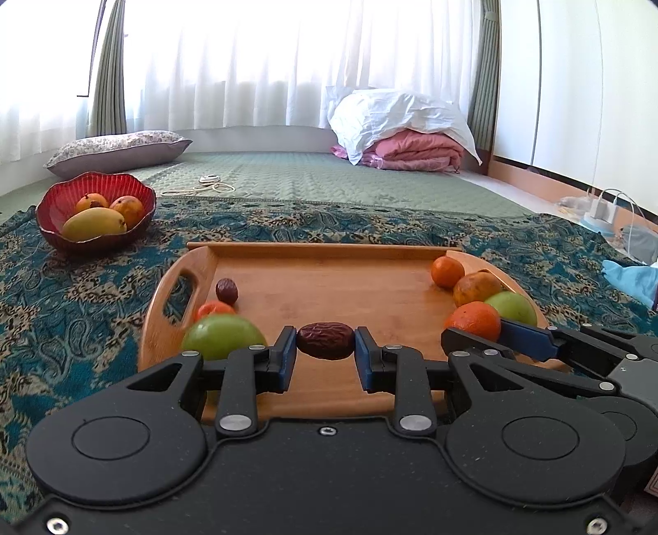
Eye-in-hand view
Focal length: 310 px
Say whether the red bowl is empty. No, it isn't.
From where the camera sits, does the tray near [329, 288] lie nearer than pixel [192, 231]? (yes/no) yes
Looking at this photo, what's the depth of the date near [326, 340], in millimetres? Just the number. 139
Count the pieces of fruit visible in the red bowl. There are three pieces of fruit in the red bowl.
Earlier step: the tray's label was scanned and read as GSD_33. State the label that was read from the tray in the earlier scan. GSD_33
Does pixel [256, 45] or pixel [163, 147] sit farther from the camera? pixel [256, 45]
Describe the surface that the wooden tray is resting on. The tray is on a dark teal cloth with an ornate paisley-like pattern.
